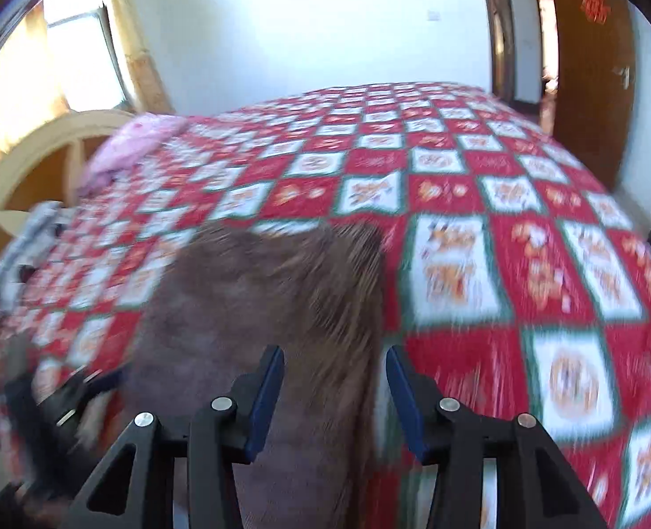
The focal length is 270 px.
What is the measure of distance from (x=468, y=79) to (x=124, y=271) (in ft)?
7.537

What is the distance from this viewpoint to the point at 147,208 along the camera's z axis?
1.676ft

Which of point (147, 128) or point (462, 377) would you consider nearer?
point (462, 377)

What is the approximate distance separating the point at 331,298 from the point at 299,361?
0.055 meters

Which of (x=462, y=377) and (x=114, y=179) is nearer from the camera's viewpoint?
(x=462, y=377)

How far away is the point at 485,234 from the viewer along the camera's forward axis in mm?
245

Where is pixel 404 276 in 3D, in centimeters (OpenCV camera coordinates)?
(7.0, 1.0, 23.4)

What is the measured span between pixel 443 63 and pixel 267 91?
133.8 cm

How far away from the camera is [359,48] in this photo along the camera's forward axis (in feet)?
4.899

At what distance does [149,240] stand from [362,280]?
1.286 ft

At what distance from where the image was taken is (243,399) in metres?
0.077

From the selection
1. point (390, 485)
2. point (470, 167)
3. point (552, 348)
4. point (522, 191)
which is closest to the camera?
point (390, 485)

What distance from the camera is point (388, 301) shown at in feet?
0.721

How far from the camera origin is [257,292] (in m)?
0.221

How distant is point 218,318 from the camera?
0.206m

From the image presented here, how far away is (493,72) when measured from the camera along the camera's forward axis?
1.441m

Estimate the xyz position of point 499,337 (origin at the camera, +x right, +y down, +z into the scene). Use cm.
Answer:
(13.0, 5.3, 16.7)

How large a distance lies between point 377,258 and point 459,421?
0.579 ft

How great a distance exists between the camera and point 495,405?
5.28 inches

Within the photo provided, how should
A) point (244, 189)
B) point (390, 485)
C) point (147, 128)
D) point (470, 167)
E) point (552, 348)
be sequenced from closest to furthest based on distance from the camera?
1. point (390, 485)
2. point (552, 348)
3. point (470, 167)
4. point (244, 189)
5. point (147, 128)

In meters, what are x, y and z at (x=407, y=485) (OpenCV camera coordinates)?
(0.048, 0.130, 0.116)

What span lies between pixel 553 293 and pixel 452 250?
0.109 meters

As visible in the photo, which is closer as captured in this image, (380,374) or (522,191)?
(380,374)
